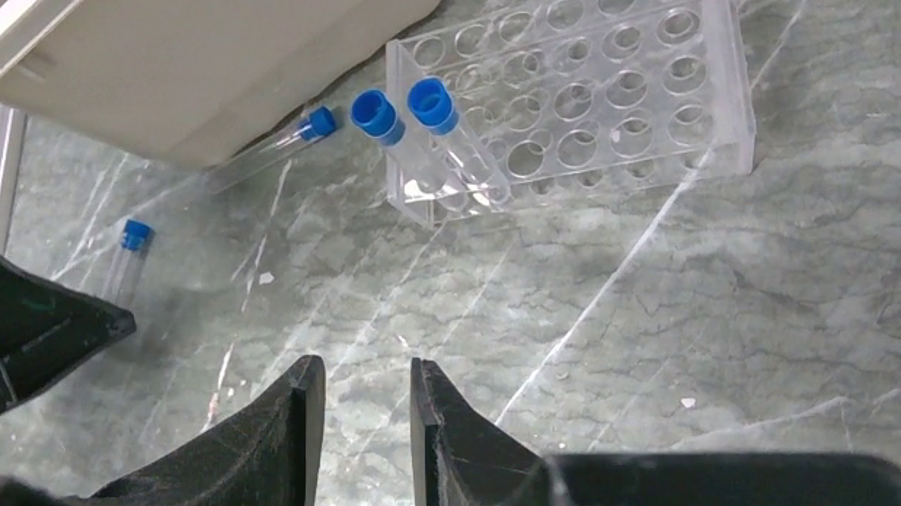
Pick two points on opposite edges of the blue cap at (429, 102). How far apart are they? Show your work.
Physical size ≈ 1.8 cm
Opposite edges: (418, 82), (446, 133)
Size in the image = √((446 - 418)² + (133 - 82)²) = 58 px
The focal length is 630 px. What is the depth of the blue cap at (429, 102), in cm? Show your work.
Depth = focal length · physical size / size in the image = 630 · 1.8 / 58 = 19.6 cm
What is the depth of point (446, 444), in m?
0.092
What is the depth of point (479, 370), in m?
0.262
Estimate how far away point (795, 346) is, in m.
0.213
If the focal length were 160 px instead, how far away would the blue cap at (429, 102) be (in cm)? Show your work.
Depth = focal length · physical size / size in the image = 160 · 1.8 / 58 = 5.0 cm
